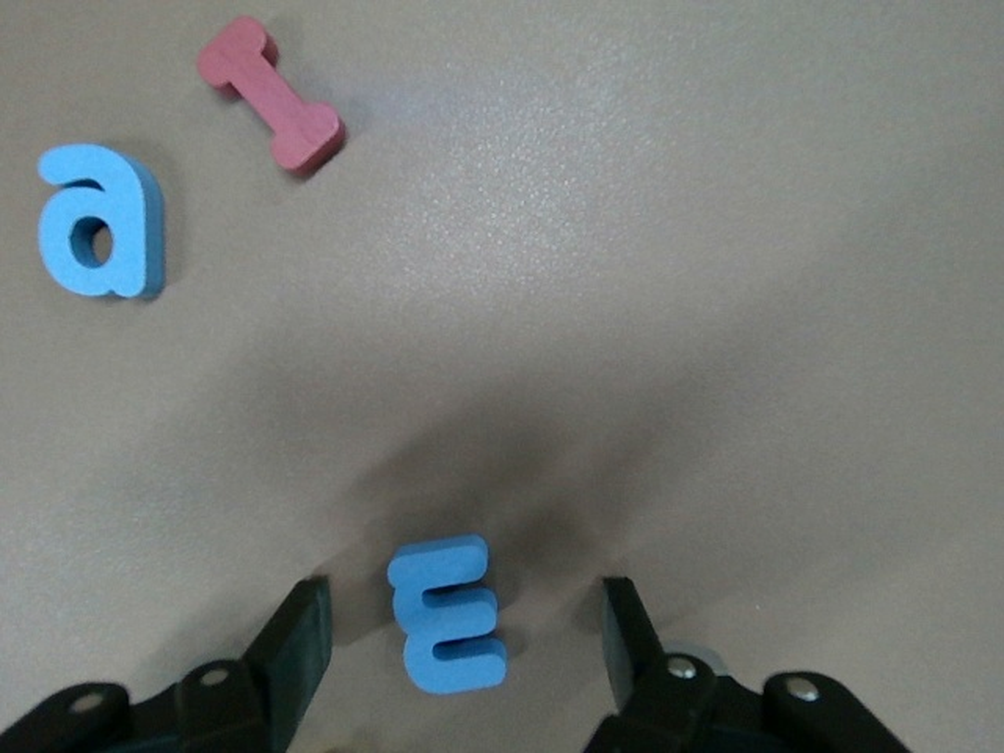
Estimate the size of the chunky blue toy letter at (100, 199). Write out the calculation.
Actual size ≈ 3.2 cm
Edges: (99, 146), (102, 293)
Apparent size = sqrt((102 - 99)^2 + (293 - 146)^2) = 147 px
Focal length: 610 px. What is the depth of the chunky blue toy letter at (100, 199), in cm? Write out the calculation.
Depth = focal length * actual size / apparent size = 610 * 3.2 / 147 = 13.3 cm
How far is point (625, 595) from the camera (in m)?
0.142
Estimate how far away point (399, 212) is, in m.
0.140
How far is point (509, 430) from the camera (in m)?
0.146
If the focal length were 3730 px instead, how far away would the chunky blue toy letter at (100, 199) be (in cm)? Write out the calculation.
Depth = focal length * actual size / apparent size = 3730 * 3.2 / 147 = 81.2 cm
